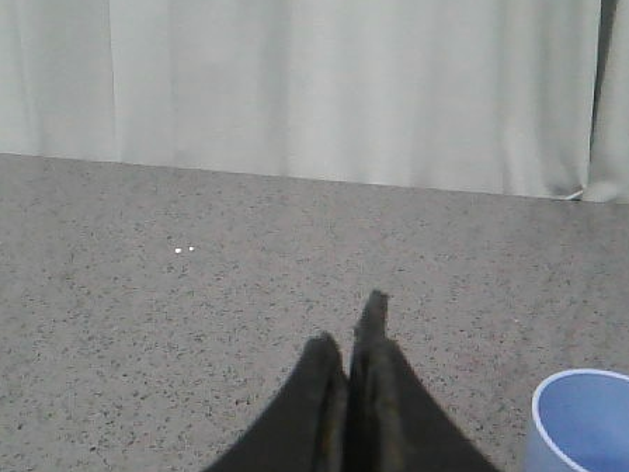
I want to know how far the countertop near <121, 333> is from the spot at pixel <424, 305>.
Straight line: 23.9 cm.
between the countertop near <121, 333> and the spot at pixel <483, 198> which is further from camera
The spot at pixel <483, 198> is deeper.
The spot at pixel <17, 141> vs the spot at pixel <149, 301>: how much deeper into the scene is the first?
I'd say 22.6 cm.
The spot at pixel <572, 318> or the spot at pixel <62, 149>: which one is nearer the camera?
The spot at pixel <572, 318>, by the look of it.
